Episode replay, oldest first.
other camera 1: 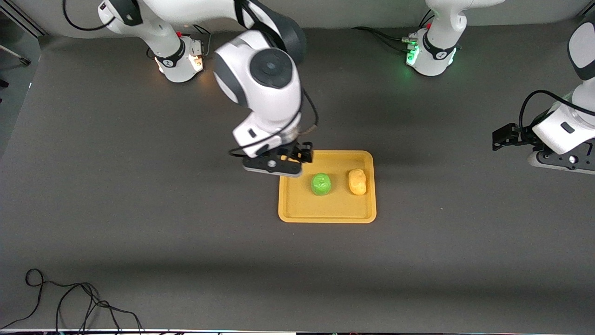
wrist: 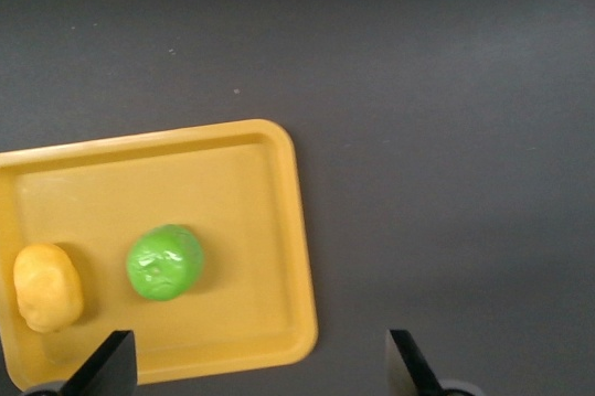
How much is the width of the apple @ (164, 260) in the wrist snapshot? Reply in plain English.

The breadth of the apple @ (164, 260) in the wrist snapshot is about 7.8 centimeters.

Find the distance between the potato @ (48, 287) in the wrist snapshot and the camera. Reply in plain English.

The scene depth at the potato @ (48, 287) in the wrist snapshot is 40.7 centimeters.

